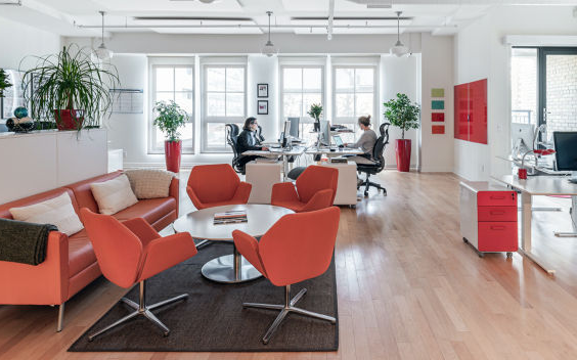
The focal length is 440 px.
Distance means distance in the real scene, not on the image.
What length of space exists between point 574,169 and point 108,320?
14.7 feet

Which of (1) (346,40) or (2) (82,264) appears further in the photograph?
(1) (346,40)

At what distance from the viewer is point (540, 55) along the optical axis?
8099 millimetres

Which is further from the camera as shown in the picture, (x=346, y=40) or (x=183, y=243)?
(x=346, y=40)

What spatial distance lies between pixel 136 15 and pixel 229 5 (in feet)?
7.87

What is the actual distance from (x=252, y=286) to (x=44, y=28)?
9100 millimetres

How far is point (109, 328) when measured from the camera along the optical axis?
9.96ft

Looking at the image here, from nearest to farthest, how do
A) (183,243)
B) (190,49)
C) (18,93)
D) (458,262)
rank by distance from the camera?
1. (183,243)
2. (458,262)
3. (18,93)
4. (190,49)

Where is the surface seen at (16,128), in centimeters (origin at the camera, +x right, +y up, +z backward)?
(-235, 45, -394)

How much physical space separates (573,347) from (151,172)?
14.8 ft

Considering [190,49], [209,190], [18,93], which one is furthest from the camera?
[190,49]

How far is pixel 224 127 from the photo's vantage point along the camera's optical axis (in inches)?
455

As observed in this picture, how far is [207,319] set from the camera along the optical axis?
3.21 meters

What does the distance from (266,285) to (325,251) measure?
0.97 m

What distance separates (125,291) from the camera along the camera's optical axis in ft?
12.4

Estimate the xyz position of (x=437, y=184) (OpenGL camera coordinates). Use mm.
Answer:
(3034, -91, -8789)

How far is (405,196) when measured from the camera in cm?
760

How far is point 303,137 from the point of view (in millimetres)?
11330

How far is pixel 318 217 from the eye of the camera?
286cm

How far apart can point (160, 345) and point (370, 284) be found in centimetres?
178

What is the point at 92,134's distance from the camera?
16.3 feet

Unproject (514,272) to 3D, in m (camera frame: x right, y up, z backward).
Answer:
(2.07, -0.85, -3.96)

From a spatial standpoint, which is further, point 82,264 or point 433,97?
point 433,97
